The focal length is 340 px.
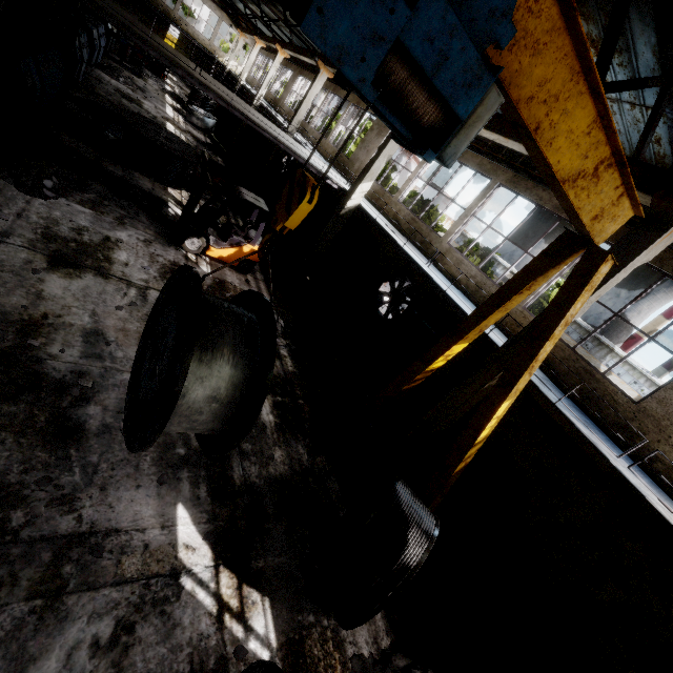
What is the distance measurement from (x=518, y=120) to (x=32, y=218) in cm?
958

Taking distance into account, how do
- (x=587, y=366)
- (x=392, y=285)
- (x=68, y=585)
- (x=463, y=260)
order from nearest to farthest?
(x=68, y=585)
(x=587, y=366)
(x=463, y=260)
(x=392, y=285)

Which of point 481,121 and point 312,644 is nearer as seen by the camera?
point 481,121

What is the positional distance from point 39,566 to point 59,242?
6.65m

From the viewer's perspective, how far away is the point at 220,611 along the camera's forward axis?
4.36 metres

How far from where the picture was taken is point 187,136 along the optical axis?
21.3 metres

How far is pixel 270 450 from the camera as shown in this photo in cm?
682

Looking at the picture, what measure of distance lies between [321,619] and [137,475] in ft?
11.4

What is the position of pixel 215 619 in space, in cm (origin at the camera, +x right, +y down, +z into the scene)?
(-154, 359, 427)

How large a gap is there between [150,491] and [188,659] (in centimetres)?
205

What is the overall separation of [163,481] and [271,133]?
12.1 meters

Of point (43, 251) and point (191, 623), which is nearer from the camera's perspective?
point (191, 623)

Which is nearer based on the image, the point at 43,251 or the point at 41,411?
the point at 41,411

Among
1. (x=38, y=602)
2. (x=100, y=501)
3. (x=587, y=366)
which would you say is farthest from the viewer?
(x=587, y=366)

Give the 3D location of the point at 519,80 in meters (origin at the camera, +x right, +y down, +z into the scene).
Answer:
(1.69, -2.35, 3.09)

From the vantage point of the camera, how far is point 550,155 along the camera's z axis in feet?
12.4

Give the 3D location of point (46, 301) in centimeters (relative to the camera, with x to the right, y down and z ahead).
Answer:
(-532, -65, 618)

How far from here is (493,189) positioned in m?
12.1

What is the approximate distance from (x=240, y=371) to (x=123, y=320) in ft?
16.1

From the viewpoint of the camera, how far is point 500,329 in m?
10.5

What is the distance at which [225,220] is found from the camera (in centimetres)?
1459

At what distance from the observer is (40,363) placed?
5281 millimetres

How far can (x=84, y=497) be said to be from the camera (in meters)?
4.36
